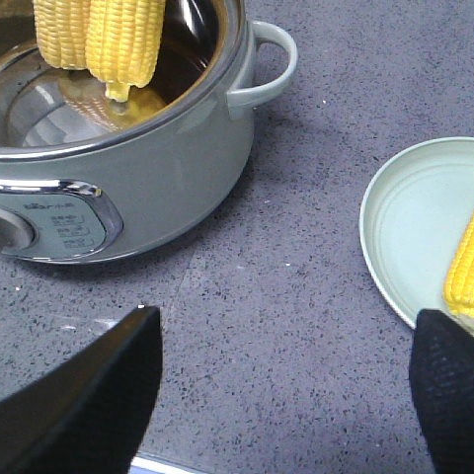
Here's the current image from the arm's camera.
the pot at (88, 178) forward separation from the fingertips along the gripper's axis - 15.6cm
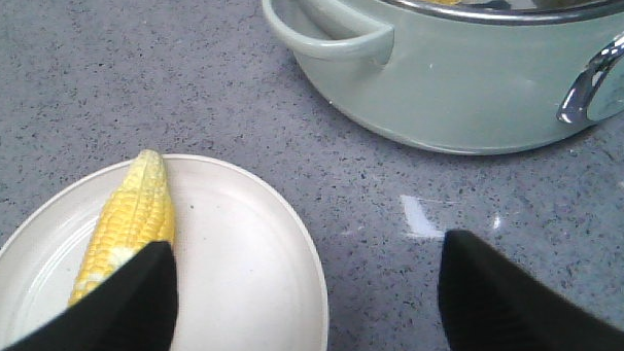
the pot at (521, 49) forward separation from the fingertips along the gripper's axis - 12.7cm
